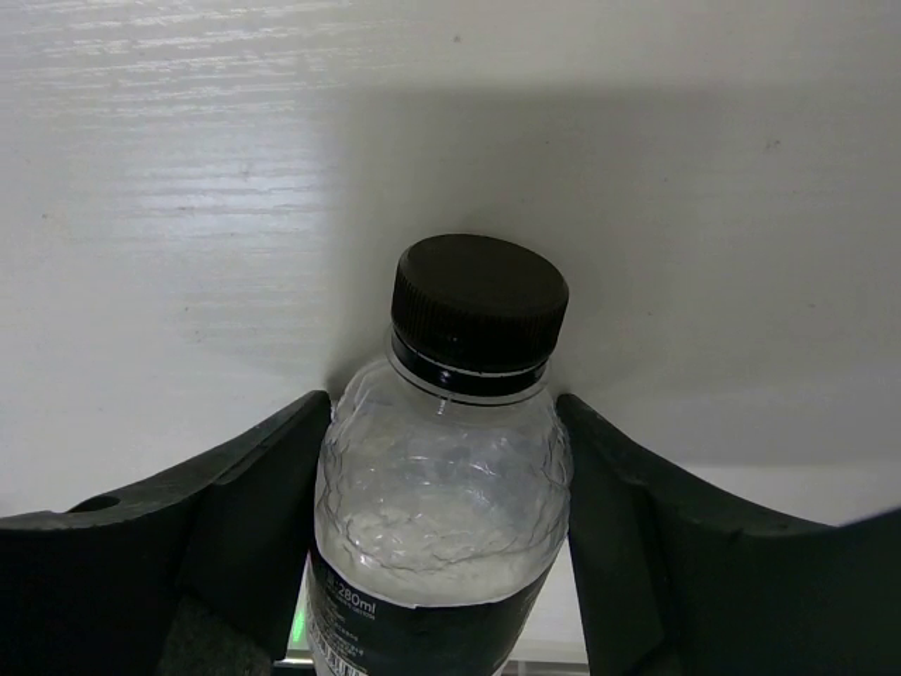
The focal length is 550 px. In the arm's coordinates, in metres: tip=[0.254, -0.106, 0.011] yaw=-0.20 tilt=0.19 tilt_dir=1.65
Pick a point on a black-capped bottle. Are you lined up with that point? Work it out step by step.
Black-capped bottle: pixel (444, 493)
Going straight down, the gripper lands at: (441, 404)
Offset right in the picture ≈ 0.005 m
Offset up in the picture ≈ 0.015 m (measured parallel to the ground, though from here the point appears below the landing spot)
Picture right, in the arm's axes = (cos(yaw), sin(yaw)) = (cos(-0.20), sin(-0.20)) = (0.980, -0.199)
Picture up, in the arm's axes = (-sin(yaw), cos(yaw)) = (0.199, 0.980)
Move = offset right · picture right + offset up · picture up = 0.005 · (0.980, -0.199) + 0.015 · (0.199, 0.980) = (0.008, 0.014) m
Goal = tip + move = (0.254, -0.106) + (0.008, 0.014) = (0.262, -0.092) m
Distance to move = √(0.008² + 0.014²) = 0.016 m
Lined up (within 0.02 m)? 0.016 < 0.02, so yes
